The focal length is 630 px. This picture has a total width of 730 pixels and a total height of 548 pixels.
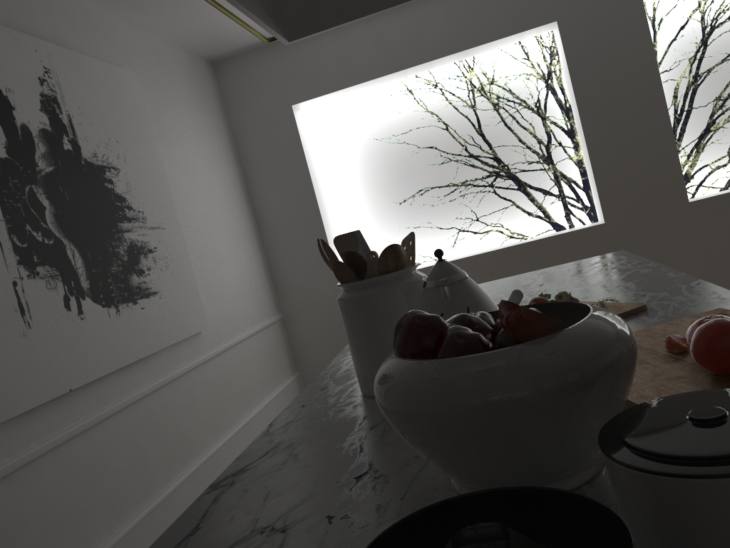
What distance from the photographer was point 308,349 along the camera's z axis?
4.37 metres

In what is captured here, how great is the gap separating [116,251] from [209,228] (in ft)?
3.35

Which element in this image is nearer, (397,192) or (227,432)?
(227,432)

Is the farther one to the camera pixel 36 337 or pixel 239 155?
pixel 239 155

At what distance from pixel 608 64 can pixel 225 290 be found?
8.66 feet

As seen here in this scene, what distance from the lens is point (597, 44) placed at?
379cm

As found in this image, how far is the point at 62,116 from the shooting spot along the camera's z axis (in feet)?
8.14

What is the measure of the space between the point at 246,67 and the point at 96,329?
8.04 ft

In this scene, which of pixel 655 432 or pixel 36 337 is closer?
pixel 655 432

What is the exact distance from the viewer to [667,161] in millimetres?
3796

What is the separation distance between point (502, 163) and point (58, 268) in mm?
3042

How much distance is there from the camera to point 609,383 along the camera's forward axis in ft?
1.83

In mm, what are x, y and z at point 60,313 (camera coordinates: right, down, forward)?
(-1063, 138, 2204)

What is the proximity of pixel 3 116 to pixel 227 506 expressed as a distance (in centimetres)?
193

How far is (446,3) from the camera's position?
12.9 feet

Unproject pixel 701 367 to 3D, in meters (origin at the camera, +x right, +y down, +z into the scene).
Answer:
(0.40, 0.11, 0.75)

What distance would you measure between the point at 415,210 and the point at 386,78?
0.95m

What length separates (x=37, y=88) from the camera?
7.80ft

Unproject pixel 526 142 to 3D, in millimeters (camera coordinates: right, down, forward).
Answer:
(1106, -901, 4330)

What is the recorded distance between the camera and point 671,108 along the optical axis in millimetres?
4128

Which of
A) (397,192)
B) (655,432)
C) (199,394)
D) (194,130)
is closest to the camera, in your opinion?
(655,432)

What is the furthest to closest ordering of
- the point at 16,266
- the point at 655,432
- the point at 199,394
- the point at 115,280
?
the point at 199,394 > the point at 115,280 > the point at 16,266 > the point at 655,432

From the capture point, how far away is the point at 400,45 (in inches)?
158
